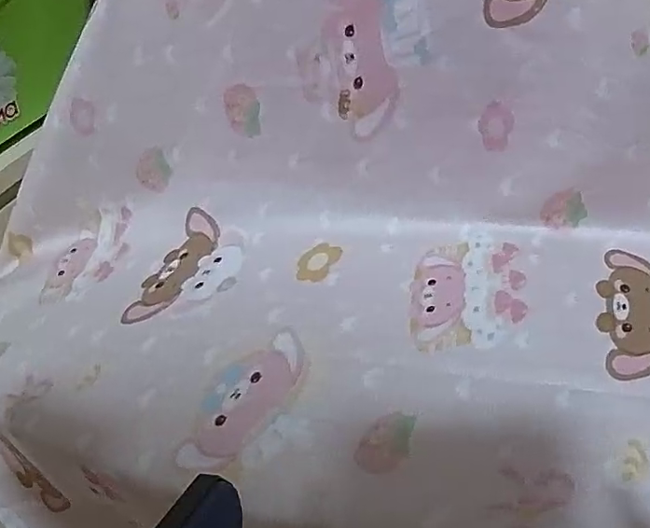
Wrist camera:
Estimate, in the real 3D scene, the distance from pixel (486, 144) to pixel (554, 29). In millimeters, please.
74 millimeters
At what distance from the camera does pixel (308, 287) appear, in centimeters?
31.3 centimeters
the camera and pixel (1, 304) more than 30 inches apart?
No
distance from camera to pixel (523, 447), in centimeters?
20.2 centimeters
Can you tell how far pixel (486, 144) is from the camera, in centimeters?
29.9 centimeters
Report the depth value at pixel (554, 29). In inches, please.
9.9 inches
